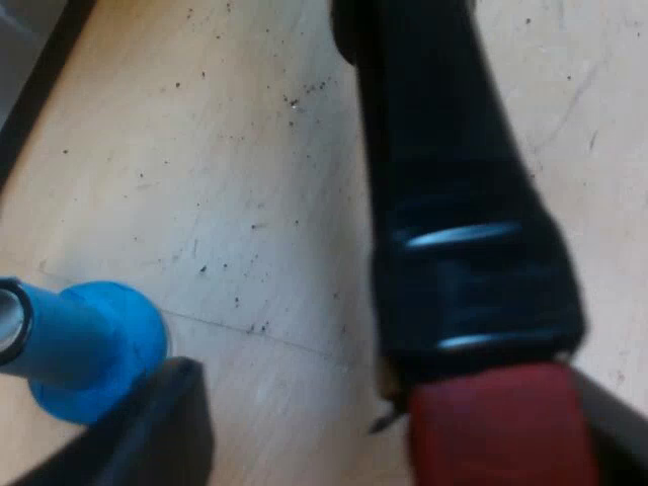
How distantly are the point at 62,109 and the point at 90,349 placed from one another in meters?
0.117

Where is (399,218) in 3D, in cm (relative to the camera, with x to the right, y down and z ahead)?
(0.9, -0.5, 8.0)

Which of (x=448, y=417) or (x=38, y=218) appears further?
(x=38, y=218)

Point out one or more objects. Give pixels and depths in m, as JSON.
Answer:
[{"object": "stiff handle", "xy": [456, 201], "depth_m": 0.080}]

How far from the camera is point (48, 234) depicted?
0.797 ft

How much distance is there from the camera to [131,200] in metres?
0.244

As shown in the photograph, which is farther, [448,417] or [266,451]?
[266,451]

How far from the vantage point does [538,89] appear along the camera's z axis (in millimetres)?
244

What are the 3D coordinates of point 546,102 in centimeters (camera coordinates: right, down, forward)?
(8.4, -6.1, 24.2)

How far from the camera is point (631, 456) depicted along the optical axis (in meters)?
0.076

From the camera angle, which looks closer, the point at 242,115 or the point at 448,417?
the point at 448,417

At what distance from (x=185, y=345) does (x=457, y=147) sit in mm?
167

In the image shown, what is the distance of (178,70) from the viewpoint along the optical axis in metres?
0.258

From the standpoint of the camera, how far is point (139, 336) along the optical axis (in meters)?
0.213

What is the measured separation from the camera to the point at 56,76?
0.262 meters

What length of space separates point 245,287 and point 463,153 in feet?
0.522

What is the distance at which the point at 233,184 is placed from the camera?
24.3cm

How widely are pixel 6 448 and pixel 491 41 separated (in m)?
0.241
